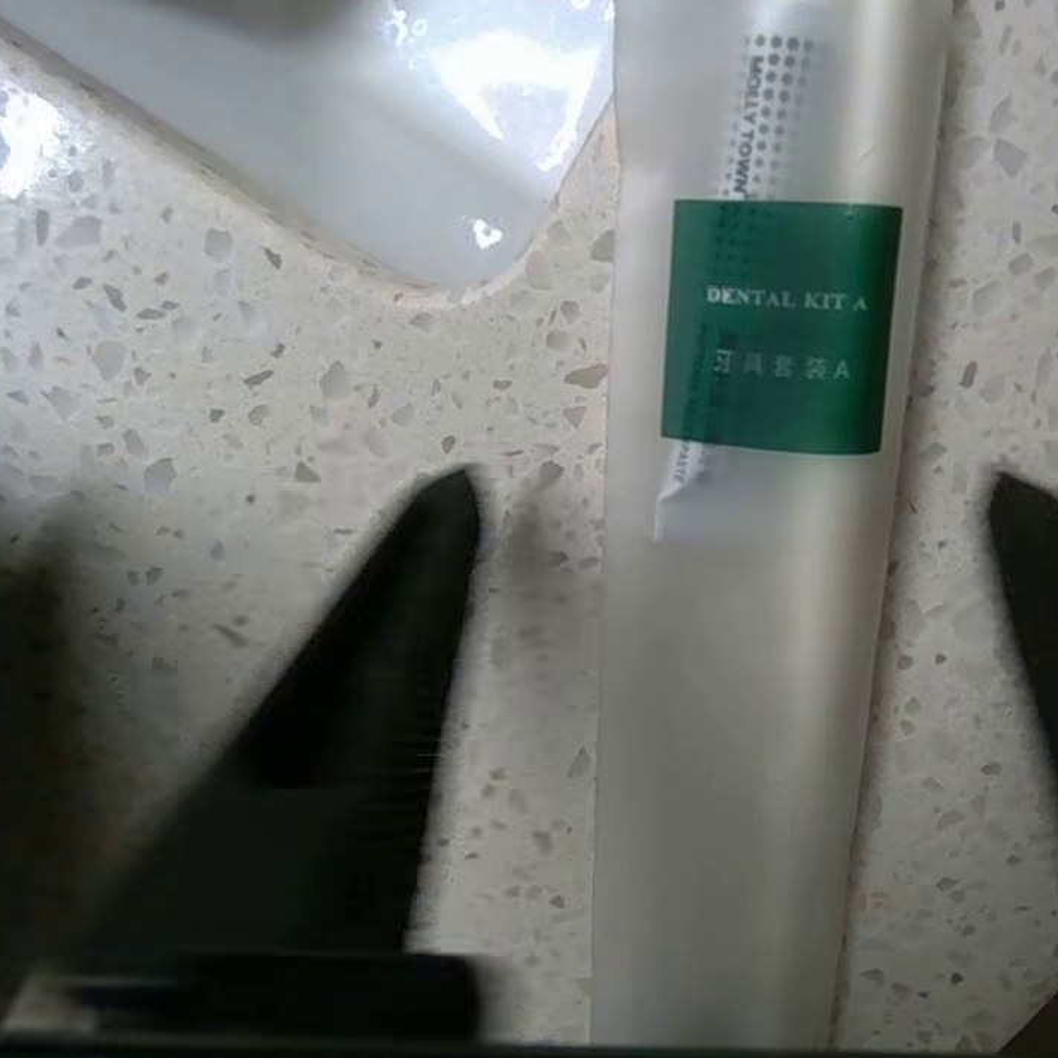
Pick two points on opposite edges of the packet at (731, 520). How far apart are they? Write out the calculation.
Physical size ≈ 3.6 cm
Endpoints: (605, 517), (893, 525)
Size in pixels = √((893 - 605)² + (525 - 517)²) = 288 px
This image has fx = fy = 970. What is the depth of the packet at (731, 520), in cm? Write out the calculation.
Depth = focal length · physical size / size in pixels = 970 · 3.6 / 288 = 12.1 cm
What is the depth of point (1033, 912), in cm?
14.6
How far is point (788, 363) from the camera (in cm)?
11.3
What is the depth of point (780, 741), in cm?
12.8
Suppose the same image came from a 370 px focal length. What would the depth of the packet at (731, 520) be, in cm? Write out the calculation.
Depth = focal length · physical size / size in pixels = 370 · 3.6 / 288 = 4.6 cm
